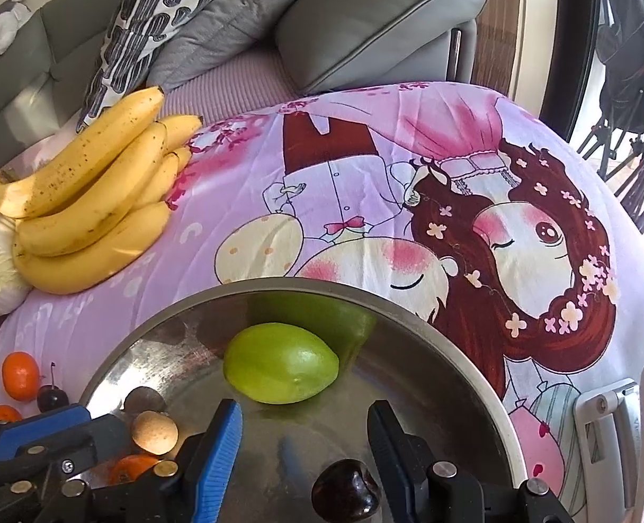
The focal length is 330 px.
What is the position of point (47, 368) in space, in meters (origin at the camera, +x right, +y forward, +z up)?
(-0.220, 0.182, -0.074)

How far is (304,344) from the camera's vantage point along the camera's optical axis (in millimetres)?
143

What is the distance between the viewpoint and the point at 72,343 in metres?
0.192

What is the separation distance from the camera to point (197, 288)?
0.634 ft

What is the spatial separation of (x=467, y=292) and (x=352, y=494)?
0.403 ft

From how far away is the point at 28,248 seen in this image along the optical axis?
194mm

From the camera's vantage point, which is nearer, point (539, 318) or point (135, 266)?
point (539, 318)

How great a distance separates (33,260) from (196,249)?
16.7cm

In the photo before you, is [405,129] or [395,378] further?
[405,129]

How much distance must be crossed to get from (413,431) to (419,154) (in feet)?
0.693

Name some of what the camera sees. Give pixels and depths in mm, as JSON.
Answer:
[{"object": "green fruit", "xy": [281, 363], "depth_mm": 136}, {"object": "dark cherry", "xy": [346, 490], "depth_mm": 106}]

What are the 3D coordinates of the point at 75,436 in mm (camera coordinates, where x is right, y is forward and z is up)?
(-94, 83, -62)

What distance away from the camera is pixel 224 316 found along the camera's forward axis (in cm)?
16.2

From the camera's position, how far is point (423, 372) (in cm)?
13.5

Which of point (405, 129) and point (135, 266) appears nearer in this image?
point (135, 266)

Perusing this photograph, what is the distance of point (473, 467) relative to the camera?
10.9cm

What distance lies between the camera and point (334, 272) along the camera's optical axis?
0.187 meters

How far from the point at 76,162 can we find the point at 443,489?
28.7 centimetres
